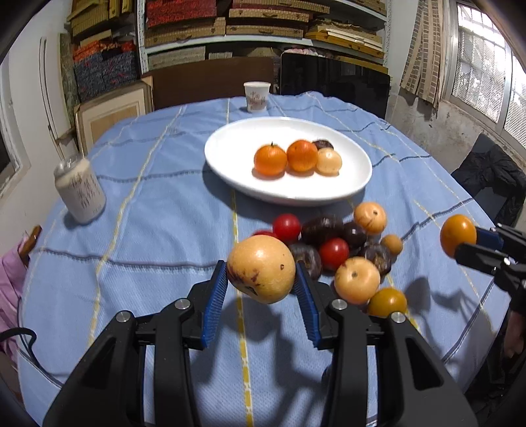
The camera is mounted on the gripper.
the pale yellow fruit grip opening (centimetres): 3.9
the white plate vs the pale yellow fruit nearer camera: pale yellow fruit
